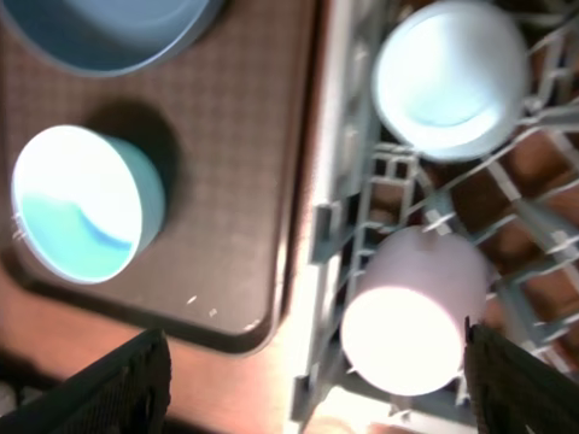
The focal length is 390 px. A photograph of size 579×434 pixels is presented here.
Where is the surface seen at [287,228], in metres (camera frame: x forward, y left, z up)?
(0.295, 0.001, -0.009)

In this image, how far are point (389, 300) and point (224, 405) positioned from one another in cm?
25.1

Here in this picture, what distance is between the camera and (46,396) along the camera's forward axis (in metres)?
0.064

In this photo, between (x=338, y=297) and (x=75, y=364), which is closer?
(x=338, y=297)

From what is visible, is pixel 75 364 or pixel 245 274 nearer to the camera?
pixel 245 274

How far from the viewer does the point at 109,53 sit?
11.87 inches

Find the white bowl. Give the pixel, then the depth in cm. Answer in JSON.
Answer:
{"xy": [85, 205], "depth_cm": 35.5}

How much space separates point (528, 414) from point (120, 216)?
0.339 metres

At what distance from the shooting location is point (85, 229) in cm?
35.4

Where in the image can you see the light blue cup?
[451,75]

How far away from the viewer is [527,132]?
0.722 feet

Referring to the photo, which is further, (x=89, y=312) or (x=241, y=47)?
(x=89, y=312)

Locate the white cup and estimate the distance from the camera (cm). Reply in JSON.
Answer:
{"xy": [409, 315], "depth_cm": 17.6}

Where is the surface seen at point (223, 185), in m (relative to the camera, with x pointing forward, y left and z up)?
(0.311, 0.051, 0.025)

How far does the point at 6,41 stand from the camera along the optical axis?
13.74 inches

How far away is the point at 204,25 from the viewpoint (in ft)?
0.871

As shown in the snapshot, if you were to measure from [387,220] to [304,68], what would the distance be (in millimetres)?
119

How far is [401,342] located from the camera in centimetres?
18.0

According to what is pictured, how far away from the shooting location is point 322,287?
200mm

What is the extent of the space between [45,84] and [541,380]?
406mm
